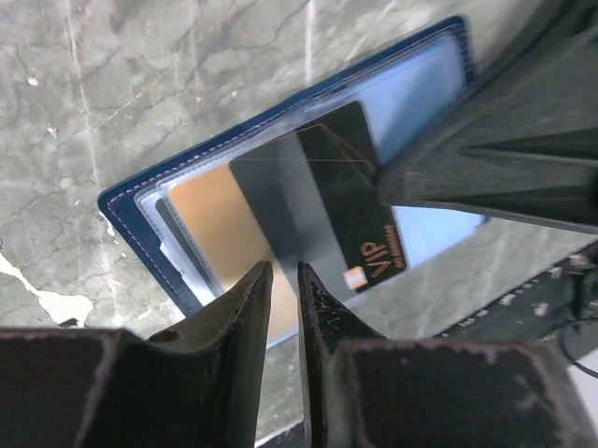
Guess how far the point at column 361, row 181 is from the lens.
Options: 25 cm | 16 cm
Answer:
16 cm
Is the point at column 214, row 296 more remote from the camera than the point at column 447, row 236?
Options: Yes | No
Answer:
No
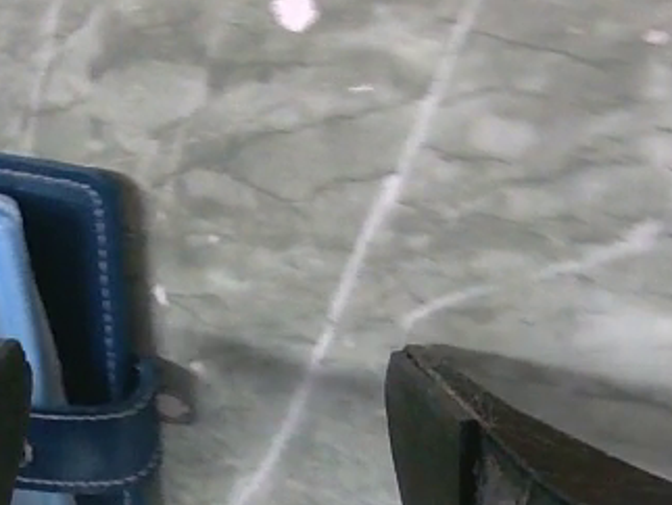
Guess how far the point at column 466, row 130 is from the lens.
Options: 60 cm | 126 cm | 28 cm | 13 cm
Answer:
13 cm
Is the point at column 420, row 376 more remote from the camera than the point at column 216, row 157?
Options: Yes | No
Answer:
No
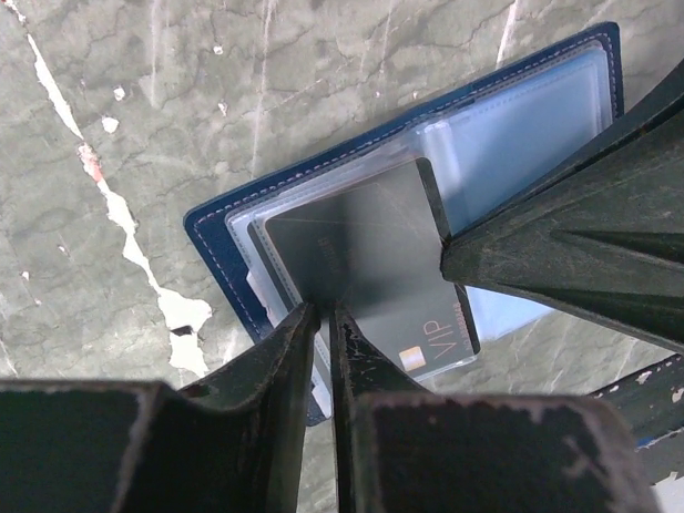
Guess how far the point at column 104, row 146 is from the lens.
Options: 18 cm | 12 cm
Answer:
12 cm
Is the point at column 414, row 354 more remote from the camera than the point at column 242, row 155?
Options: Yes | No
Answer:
Yes
